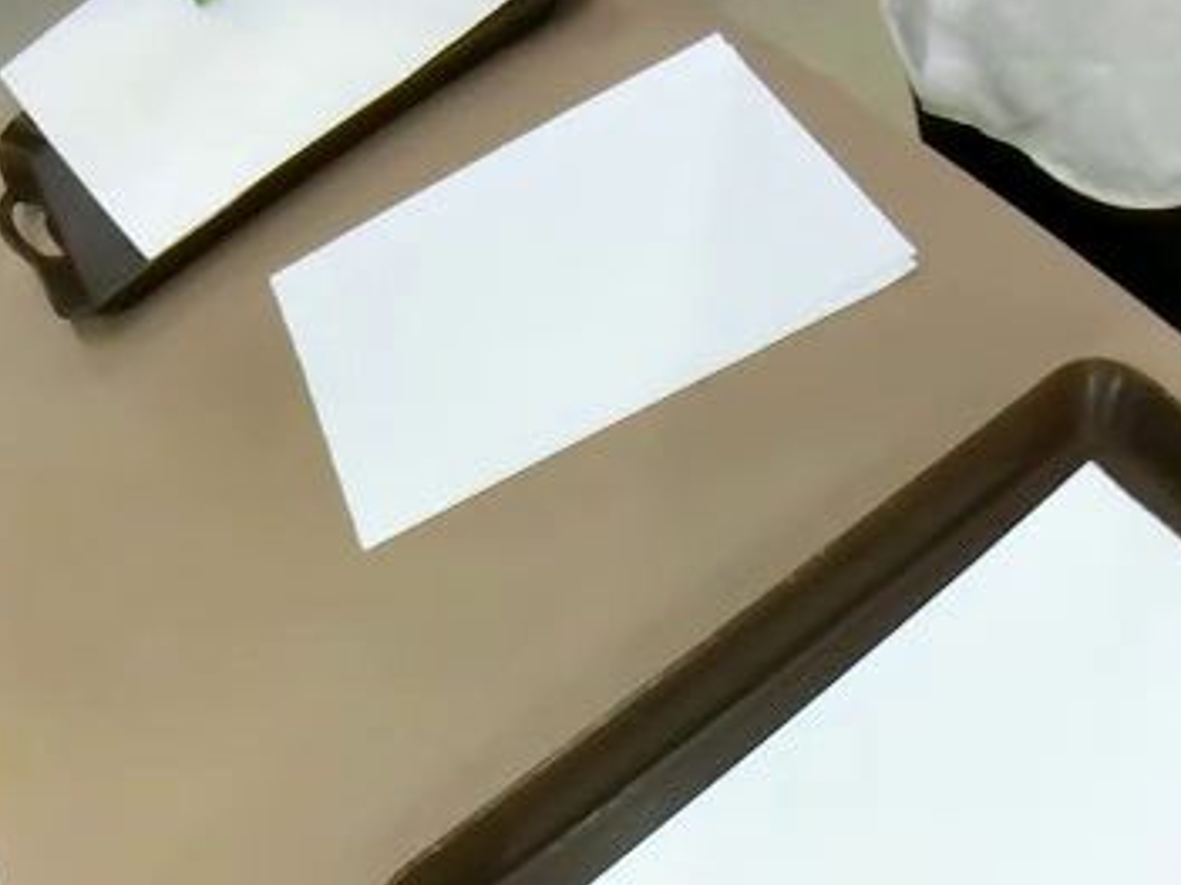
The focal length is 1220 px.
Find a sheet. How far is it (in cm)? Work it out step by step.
Location: (664, 230)
Endpoints: (316, 406), (823, 148)
Size in the image = √((823 − 316)² + (406 − 148)²) = 569 px
True size ≈ 29.9 cm
Depth = focal length × true size ÷ size in the image = 1220 × 29.9 ÷ 569 = 64.1 cm
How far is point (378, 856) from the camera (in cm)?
49.7
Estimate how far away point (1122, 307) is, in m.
0.516
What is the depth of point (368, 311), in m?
0.637
